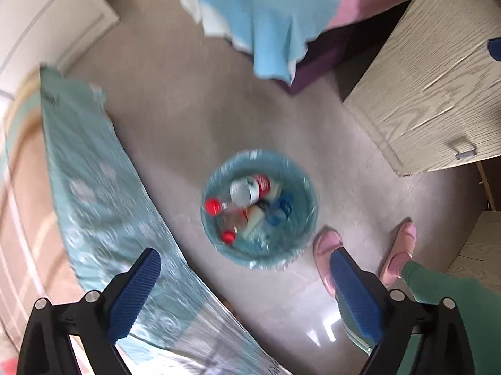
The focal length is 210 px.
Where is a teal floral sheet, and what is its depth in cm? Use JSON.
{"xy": [84, 193], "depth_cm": 36.7}
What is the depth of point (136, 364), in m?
0.240
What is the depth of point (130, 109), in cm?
75.5
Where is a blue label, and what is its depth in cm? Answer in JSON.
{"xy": [280, 209], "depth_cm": 59.4}
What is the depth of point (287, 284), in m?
0.688
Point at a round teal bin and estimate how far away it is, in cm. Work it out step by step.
Pixel: (309, 200)
Edge pixels: (228, 258), (291, 160)
Size in pixels = sqrt((291 - 228)**2 + (258 - 160)**2) = 117 px
Actual size ~ 24.1 cm
Depth = focal length * actual size / size in pixels = 210 * 24.1 / 117 = 43.3 cm
